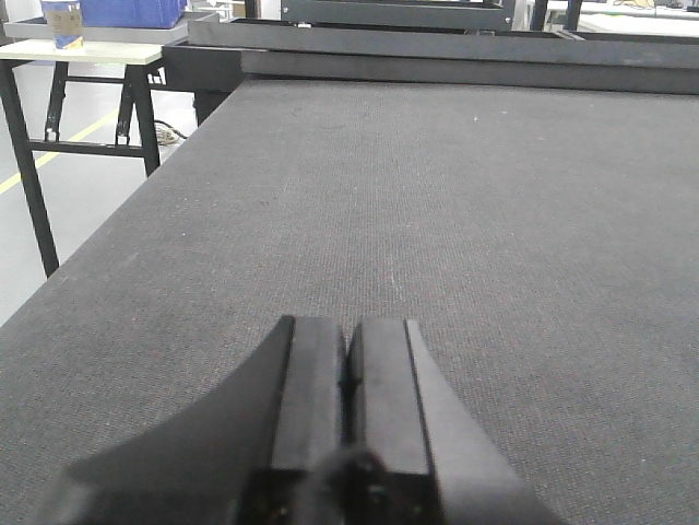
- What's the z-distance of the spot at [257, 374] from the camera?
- 94 mm
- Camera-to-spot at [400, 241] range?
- 429 mm
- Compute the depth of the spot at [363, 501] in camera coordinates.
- 73 mm
